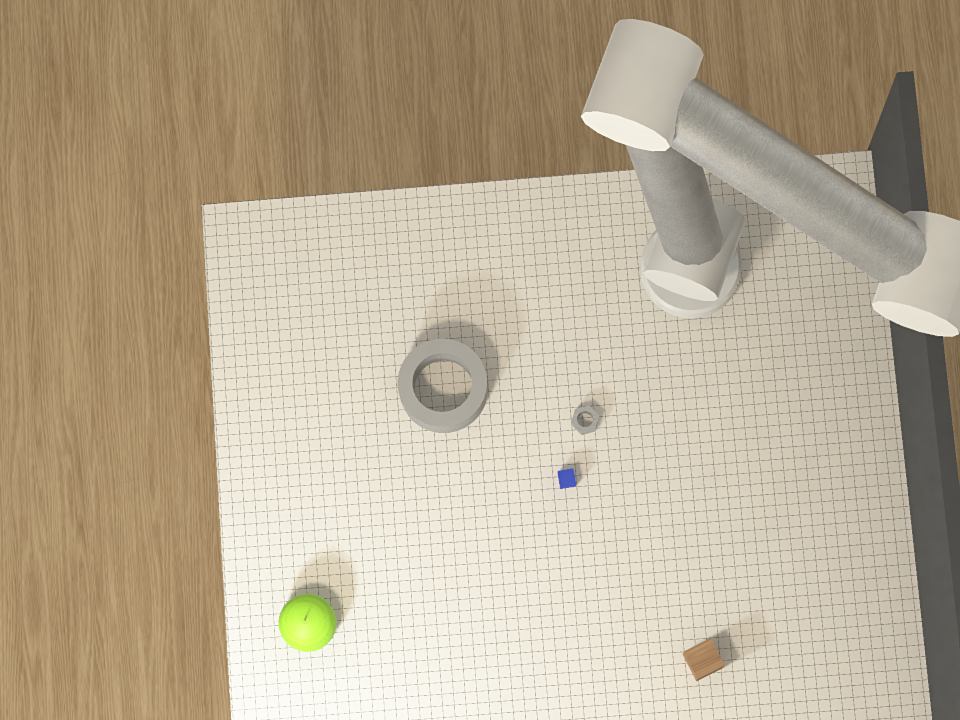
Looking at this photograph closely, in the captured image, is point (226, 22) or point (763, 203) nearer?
point (763, 203)

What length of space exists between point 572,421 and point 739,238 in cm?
31.8

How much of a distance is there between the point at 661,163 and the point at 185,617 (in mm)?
1629

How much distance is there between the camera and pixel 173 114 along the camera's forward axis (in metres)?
4.649

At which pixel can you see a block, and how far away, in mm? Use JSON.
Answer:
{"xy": [566, 478], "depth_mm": 3622}

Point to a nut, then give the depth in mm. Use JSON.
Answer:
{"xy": [591, 414], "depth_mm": 3644}

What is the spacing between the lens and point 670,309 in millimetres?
3652

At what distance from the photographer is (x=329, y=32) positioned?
15.319 feet

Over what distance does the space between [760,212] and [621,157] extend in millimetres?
928

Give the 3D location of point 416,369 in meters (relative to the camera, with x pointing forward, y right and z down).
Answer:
(3.635, -0.081, 0.012)

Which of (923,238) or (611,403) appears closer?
(923,238)

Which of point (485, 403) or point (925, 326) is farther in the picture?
point (485, 403)

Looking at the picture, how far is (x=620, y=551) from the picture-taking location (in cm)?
362.2

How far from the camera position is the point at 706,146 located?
9.807ft

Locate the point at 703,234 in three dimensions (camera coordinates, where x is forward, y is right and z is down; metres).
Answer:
(3.414, 0.267, -0.150)

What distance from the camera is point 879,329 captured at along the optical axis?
3.669 m

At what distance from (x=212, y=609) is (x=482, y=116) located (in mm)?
906

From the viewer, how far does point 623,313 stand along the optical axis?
3683mm

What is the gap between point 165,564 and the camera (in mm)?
4502
